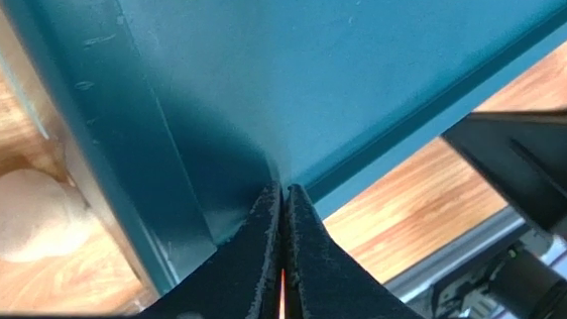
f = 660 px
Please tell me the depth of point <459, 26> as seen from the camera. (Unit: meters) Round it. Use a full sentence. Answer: Point <459, 26> appears at a camera distance of 0.16 m.
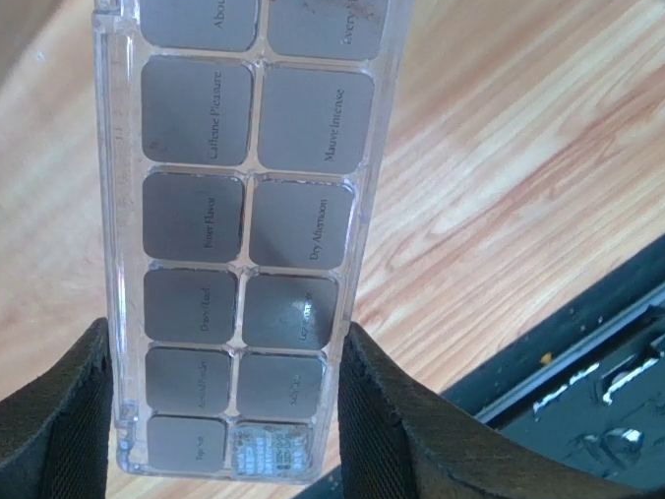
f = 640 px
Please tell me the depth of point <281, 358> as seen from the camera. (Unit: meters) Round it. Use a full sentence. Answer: Point <281, 358> appears at a camera distance of 0.14 m.
